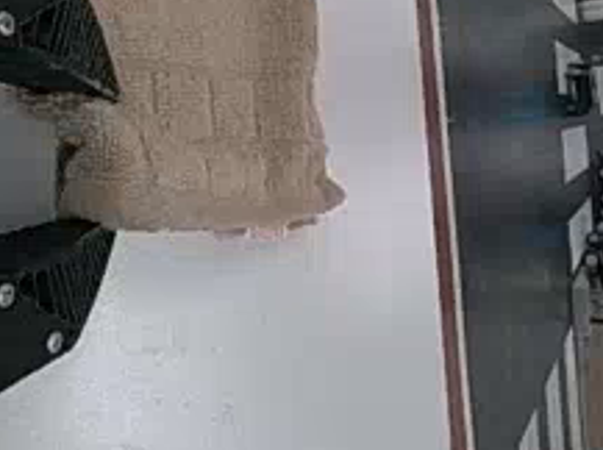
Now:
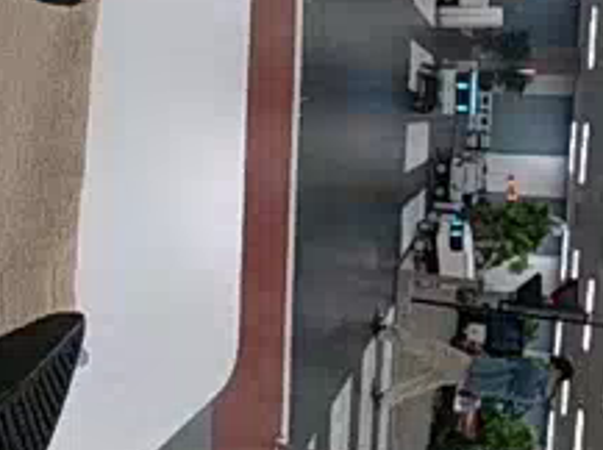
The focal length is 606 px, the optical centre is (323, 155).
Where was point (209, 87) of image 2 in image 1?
[382, 145]
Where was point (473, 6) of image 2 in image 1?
out of view
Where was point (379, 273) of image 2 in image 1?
[552, 294]
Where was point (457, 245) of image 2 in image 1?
out of view
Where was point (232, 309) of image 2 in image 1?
[435, 407]
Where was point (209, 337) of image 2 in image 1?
[415, 448]
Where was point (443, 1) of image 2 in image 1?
out of view
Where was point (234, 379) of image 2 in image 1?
hidden
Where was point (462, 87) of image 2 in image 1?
out of view
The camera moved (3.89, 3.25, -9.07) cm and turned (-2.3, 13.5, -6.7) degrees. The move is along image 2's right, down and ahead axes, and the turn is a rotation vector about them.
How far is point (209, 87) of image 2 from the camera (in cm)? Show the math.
In image 1: (382, 145)
Lens distortion: small
Corrected for the turn = (382, 145) rotated by (2.3, -13.5, 6.7) degrees = (241, 119)
Shift in x = 241 - 209 = 32 px
Pixels from centre = 241 - 323 = -82 px
Depth = (focal length * move right - pixels from centre * move ahead) / shift = (606 * 3.89 - (-82) * (-9.07)) / 32 = (2357.34 - 743.74) / 32 = 1613.6 / 32 = 50.4 cm
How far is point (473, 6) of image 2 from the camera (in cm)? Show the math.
In image 1: out of view, so can't triangulate
Depth by eye: about 889.1 cm
